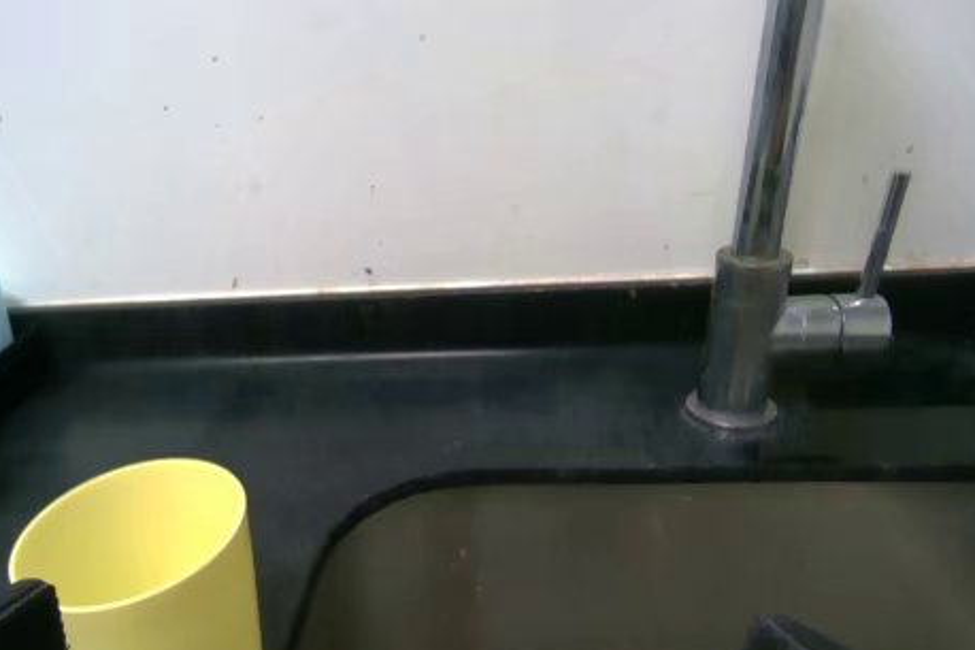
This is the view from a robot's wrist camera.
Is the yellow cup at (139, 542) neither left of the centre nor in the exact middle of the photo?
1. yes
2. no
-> 2. no
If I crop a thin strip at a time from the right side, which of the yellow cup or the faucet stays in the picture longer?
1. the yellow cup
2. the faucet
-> 1. the yellow cup
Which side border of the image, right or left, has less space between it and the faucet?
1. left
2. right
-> 2. right
